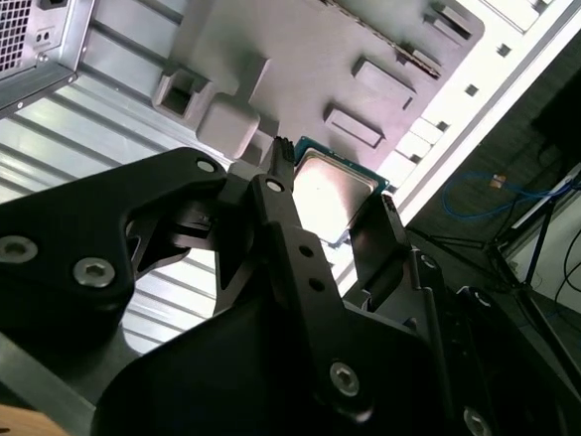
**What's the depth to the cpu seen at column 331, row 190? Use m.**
0.145 m.

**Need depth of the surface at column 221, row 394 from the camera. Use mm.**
61 mm.

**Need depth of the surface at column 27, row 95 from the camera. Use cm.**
28.6 cm.

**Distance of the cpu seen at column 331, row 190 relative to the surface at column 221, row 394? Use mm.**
96 mm.

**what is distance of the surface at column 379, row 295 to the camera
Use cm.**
12.6 cm.

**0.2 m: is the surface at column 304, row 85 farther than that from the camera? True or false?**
True.

